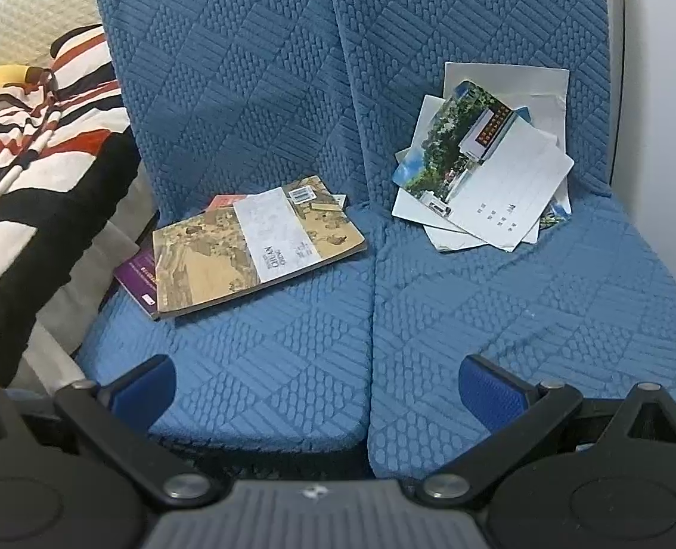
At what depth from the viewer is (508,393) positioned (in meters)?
0.10

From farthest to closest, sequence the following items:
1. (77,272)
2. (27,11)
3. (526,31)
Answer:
(27,11), (77,272), (526,31)

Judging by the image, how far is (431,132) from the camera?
0.51 metres

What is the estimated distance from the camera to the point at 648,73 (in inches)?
18.09

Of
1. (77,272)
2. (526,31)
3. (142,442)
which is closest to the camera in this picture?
(142,442)

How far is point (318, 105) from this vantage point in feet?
1.79

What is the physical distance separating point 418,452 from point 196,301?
0.30 meters

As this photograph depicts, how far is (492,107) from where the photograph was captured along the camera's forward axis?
19.09 inches

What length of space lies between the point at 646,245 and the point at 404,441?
39.2 cm

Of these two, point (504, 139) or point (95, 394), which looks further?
point (504, 139)

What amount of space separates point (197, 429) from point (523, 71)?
1.782ft

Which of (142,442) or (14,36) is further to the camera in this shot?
(14,36)

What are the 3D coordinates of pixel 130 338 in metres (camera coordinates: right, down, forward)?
(-0.272, 0.086, 0.534)

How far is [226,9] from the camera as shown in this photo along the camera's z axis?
0.48 meters

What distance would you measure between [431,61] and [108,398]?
1.632 ft

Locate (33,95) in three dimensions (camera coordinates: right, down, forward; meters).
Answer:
(-0.938, -0.547, 1.051)

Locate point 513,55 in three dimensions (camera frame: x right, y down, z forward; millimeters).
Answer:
(211, -256, 452)

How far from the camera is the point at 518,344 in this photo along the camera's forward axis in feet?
1.39

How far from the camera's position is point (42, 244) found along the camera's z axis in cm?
46.4

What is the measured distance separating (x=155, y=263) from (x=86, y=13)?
51.11 inches

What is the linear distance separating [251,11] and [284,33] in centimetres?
5.3

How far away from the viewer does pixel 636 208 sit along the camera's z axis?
1.880ft
